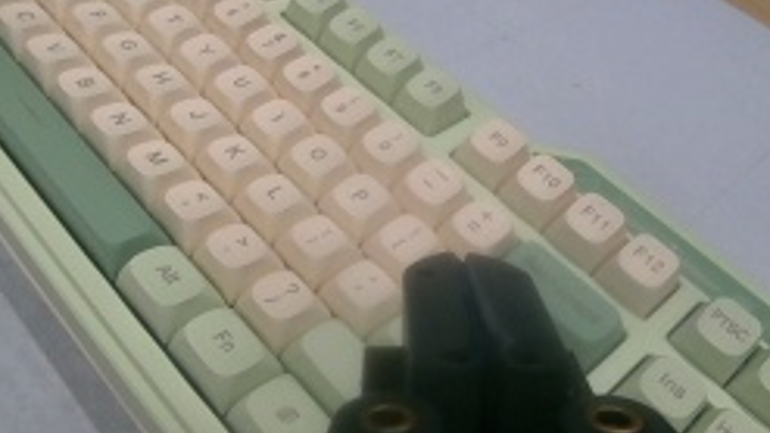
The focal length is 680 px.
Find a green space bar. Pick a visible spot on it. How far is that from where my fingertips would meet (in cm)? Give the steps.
Where the fingertips would meet: pixel (457, 332), depth ≈ 11.2 cm
Green space bar: pixel (113, 228), depth ≈ 16.9 cm
Ahead = object depth − fingertip depth = 16.9 − 11.2 = 5.7 cm
Right of the fingertips ≈ -8.1 cm
Down from the fingertips ≈ -2.2 cm
Straight-line distance = √(ahead² + right² + down²) = √(5.7² + (-8.1)² + (-2.2)²) = 10.1 cm
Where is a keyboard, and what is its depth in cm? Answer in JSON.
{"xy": [213, 151], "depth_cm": 19.0}
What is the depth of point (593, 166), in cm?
21.7
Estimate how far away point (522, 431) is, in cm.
7.8
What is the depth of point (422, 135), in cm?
21.3
